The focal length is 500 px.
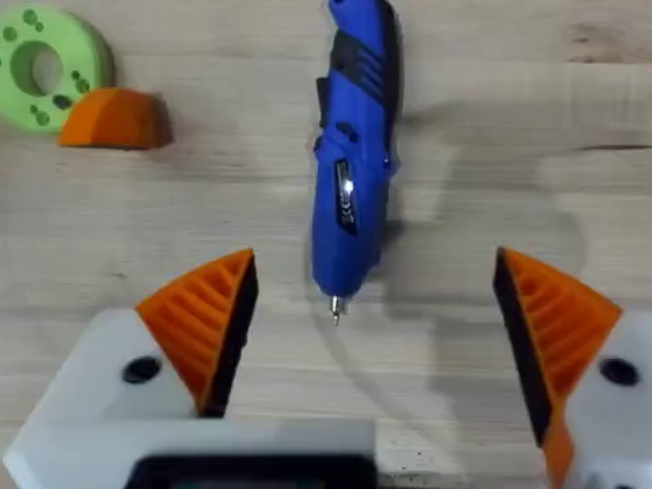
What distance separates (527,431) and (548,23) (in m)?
0.307

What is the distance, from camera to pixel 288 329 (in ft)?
1.297

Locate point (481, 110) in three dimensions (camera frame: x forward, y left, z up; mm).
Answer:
(349, -112, 97)

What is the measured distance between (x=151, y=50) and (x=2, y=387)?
0.989ft

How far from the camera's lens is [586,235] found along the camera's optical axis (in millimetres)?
354

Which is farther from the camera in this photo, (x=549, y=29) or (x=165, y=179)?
(x=165, y=179)

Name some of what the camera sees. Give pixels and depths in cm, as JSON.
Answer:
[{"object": "blue screwdriver", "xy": [355, 151], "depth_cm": 32.5}]

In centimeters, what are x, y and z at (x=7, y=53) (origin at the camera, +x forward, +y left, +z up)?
(36.6, 22.2, 13.4)

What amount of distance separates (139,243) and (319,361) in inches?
6.62

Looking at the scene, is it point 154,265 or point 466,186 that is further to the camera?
point 154,265

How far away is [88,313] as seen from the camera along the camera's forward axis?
41.5cm

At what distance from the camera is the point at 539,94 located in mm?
342

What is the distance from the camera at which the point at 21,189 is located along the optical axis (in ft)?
1.325

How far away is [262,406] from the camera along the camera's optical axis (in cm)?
40.9

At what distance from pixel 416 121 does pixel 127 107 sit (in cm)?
19.7

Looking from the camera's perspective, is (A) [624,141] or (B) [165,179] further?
(B) [165,179]

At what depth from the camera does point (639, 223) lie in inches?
13.66

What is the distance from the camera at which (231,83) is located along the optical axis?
0.369 meters
